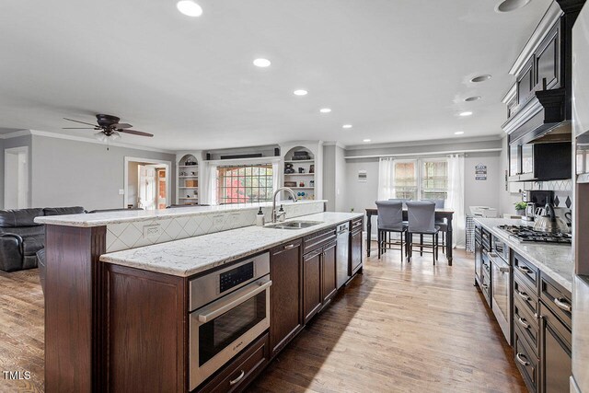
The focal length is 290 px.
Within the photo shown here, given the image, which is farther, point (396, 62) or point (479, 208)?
point (479, 208)

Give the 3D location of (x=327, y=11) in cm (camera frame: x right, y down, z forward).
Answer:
(20, -116, 181)

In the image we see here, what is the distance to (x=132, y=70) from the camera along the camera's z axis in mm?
2688

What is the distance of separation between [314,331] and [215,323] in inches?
52.3

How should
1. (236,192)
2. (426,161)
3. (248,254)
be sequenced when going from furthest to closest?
(236,192) > (426,161) > (248,254)

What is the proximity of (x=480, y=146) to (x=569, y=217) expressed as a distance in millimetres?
4043

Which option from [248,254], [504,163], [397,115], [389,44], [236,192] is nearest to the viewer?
[248,254]

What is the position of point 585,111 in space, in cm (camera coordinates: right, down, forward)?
(89, -26, 88)

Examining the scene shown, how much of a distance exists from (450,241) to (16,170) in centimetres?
865

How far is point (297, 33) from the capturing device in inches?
81.0

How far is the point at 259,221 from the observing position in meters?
2.89

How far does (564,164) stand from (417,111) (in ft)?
6.78

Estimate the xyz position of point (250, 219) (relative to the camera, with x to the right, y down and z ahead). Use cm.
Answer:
(-44, 23, 289)

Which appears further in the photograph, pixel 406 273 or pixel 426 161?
pixel 426 161

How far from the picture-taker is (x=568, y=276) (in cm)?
123

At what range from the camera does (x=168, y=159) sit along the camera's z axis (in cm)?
823

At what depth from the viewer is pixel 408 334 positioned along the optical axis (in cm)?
250

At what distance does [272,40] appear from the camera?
7.07ft

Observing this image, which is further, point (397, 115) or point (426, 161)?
point (426, 161)

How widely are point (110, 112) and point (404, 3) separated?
410 cm

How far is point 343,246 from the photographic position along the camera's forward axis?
135 inches

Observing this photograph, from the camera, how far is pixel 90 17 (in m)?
1.87

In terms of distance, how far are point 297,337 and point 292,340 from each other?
0.27 ft
